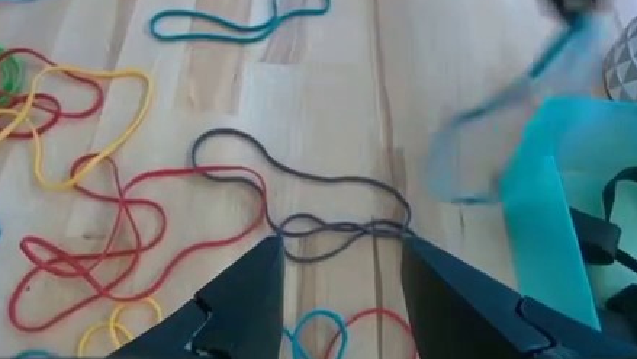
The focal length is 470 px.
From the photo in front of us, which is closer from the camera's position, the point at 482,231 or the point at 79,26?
the point at 482,231

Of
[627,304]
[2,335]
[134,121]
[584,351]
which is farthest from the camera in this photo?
[134,121]

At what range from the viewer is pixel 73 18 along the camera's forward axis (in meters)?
0.340

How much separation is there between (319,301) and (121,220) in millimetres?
122

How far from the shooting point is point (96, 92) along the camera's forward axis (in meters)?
0.309

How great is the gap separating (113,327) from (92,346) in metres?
0.013

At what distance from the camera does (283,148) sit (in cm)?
30.4

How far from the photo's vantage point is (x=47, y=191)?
270 mm

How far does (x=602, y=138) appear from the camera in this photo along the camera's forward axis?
0.287m

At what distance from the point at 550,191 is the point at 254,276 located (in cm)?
20.1

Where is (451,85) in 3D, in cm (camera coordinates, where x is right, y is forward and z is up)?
(9.7, 34.8, 6.9)

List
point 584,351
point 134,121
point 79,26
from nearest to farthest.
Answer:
point 584,351, point 134,121, point 79,26

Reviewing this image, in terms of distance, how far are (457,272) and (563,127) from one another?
0.754 feet

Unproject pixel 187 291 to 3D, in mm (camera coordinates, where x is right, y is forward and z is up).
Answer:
(-70, 251, -60)

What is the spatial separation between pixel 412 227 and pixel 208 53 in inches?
7.39

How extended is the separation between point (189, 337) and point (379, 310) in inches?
8.24

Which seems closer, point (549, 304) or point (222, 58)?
point (549, 304)

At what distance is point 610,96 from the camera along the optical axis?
1.176ft

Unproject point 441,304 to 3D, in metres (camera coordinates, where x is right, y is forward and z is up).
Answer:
(0.022, 0.084, -0.022)

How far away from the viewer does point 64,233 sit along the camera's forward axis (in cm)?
25.9

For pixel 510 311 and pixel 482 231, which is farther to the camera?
pixel 482 231

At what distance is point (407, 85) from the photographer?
344 mm

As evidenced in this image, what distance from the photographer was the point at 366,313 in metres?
0.257
